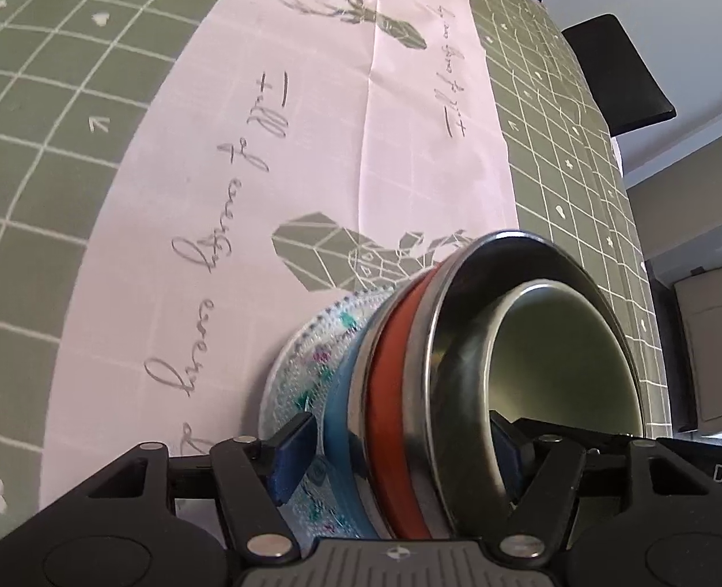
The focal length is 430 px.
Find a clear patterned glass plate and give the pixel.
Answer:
(309, 349)

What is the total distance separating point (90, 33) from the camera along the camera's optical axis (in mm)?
208

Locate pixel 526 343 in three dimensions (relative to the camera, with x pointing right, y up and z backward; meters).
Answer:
(0.069, -0.020, -0.169)

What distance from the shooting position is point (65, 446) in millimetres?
141

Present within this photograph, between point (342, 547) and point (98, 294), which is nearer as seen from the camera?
point (342, 547)

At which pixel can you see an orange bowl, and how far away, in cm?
[389,395], 11.0 cm

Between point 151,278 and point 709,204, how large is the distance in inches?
109.24

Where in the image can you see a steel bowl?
[452, 349]

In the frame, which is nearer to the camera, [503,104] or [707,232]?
[503,104]

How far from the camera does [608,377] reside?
6.09 inches

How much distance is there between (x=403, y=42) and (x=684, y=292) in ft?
8.725

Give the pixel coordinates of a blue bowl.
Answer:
(337, 395)

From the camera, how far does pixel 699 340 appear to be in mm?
1975

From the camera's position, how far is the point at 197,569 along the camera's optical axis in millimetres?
51

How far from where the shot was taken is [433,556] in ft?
0.182

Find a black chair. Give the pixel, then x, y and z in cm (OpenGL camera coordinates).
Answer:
(619, 72), at (50.2, 45.4, -66.2)

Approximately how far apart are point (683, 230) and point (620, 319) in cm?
236.2

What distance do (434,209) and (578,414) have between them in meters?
0.183

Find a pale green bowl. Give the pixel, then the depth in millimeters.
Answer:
[562, 360], 165 millimeters

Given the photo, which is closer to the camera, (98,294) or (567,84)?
(98,294)

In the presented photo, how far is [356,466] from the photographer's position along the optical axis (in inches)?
4.50

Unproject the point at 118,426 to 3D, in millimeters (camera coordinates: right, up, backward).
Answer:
(-105, -55, -156)

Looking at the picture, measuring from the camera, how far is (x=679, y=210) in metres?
2.081
